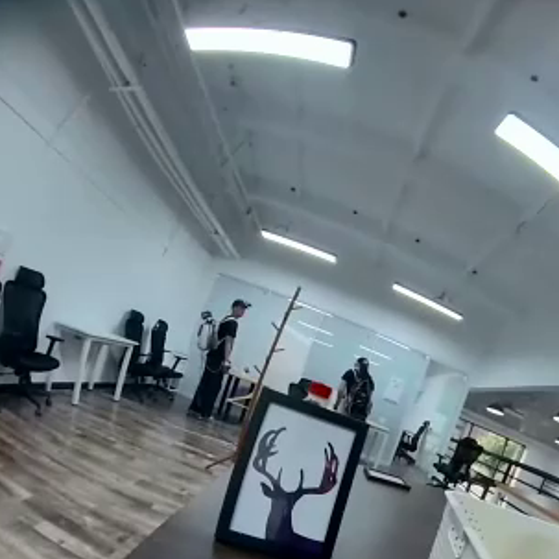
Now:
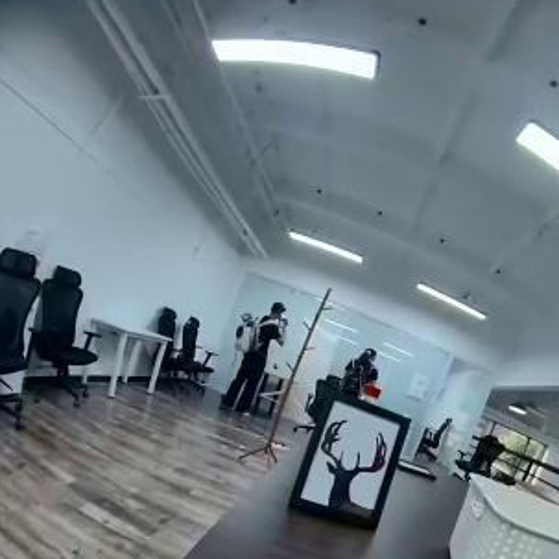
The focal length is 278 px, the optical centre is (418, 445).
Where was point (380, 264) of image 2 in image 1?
[355, 264]
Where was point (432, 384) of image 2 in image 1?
[409, 387]
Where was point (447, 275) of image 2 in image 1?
[422, 276]
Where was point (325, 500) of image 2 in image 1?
[261, 532]
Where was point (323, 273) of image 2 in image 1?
[296, 274]
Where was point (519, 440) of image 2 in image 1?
[497, 441]
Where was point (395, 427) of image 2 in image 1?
[350, 435]
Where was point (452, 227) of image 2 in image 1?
[428, 226]
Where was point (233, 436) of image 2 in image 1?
[200, 444]
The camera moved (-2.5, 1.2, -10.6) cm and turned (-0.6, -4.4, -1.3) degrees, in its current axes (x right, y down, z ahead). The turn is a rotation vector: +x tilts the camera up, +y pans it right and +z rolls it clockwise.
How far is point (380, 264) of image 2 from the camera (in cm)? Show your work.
Same point in image 1: (355, 264)
Lens distortion: too large to triangulate
Depth: about 464.3 cm
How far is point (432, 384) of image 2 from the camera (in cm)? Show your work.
Same point in image 1: (409, 387)
Lens distortion: small
Corrected for the turn = (409, 387) rotated by (0.6, 4.4, 1.3) degrees = (432, 384)
Shift in x = 432 - 432 = 0 px, too small to triangulate
Depth: about 503.6 cm
